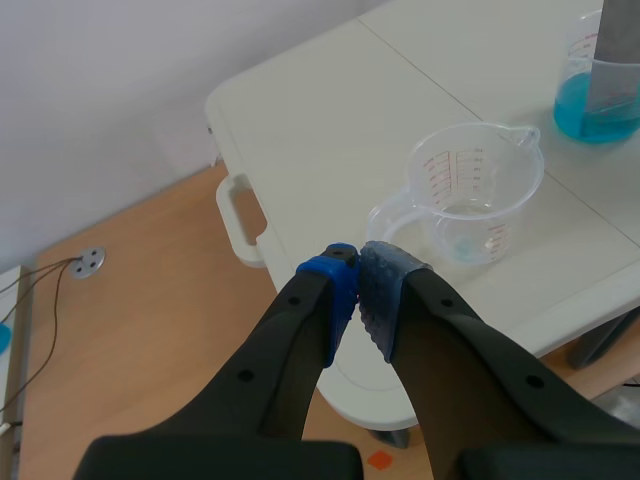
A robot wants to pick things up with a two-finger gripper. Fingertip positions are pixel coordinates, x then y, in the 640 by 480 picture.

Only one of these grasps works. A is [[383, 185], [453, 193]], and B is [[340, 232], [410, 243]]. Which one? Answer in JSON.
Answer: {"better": "A", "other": "slips"}

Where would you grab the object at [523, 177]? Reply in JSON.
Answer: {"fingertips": [[474, 211], [521, 257]]}

